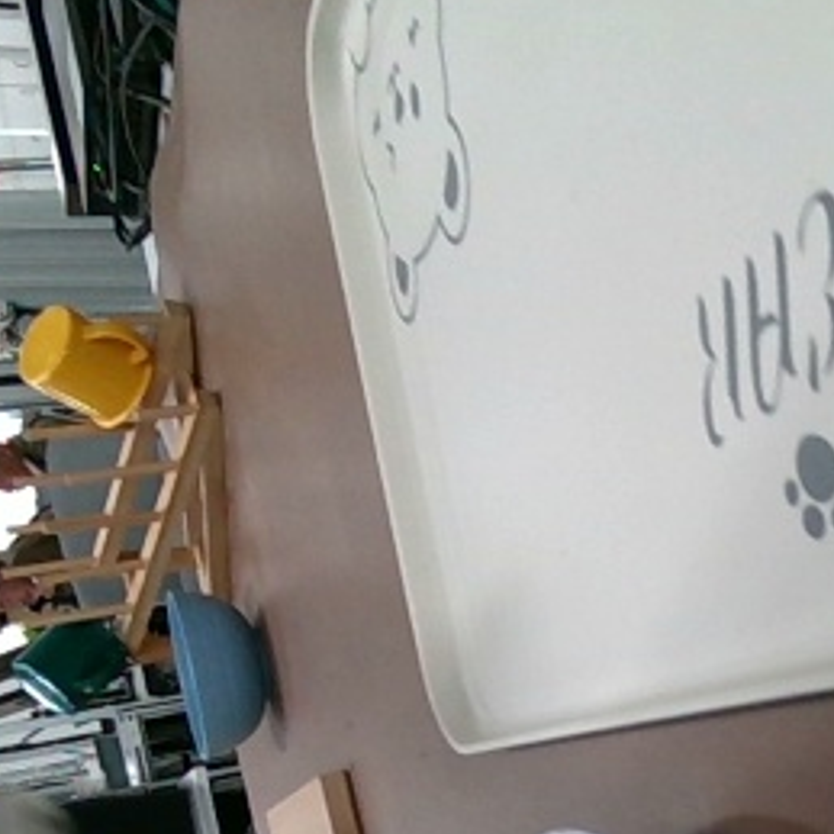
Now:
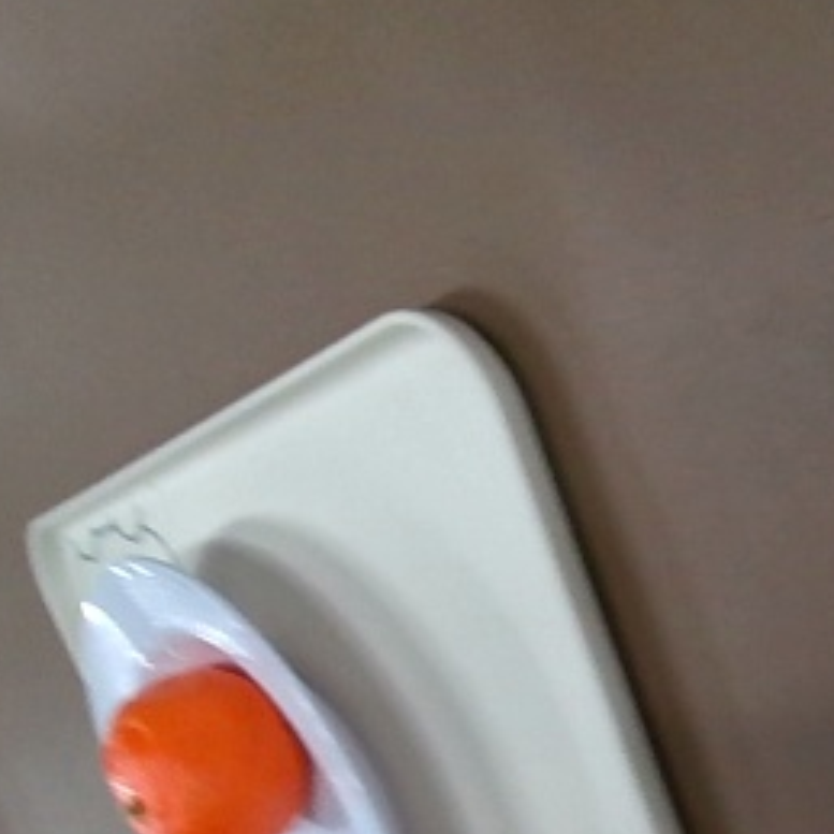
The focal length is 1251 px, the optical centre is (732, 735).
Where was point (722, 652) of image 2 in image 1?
out of view
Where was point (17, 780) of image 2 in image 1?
[308, 542]
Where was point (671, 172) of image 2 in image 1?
out of view
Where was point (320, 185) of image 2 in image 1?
out of view
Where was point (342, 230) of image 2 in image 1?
out of view
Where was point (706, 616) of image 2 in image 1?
out of view
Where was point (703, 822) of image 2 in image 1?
out of view
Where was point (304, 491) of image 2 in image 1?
out of view
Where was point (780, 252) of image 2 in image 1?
out of view
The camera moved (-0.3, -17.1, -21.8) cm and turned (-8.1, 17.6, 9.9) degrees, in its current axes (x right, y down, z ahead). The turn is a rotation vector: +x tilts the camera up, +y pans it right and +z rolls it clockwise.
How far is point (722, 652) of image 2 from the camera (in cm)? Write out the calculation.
Match in image 1: out of view, so can't triangulate
Depth: about 30.6 cm
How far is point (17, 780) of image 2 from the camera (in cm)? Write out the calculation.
Match in image 1: (308, 542)
Lens distortion: small
Corrected for the turn = (308, 542) rotated by (8.1, -17.6, -9.9) degrees = (-263, 433)
Disparity in y = 433 - 780 = -347 px
Pixels from centre = 433 - 735 = -302 px
Depth = (focal length * move down - pixels from centre * move ahead) / disparity = (1251 * (-17.1) - (-302) * (-21.8)) / (-347) = (-21392.1 - 6583.6) / (-347) = -27975.7 / (-347) = 80.6 cm
